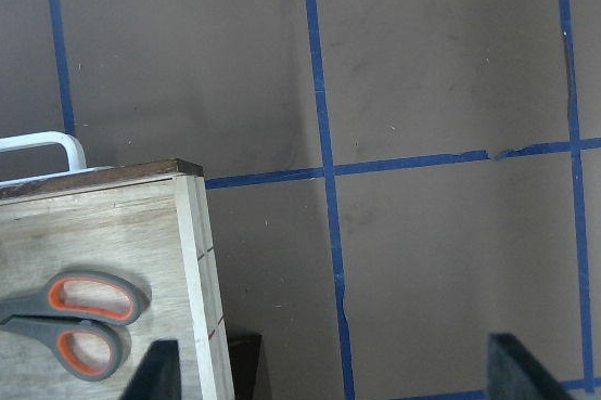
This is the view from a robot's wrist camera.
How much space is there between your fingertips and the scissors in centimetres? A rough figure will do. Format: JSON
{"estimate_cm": 29}

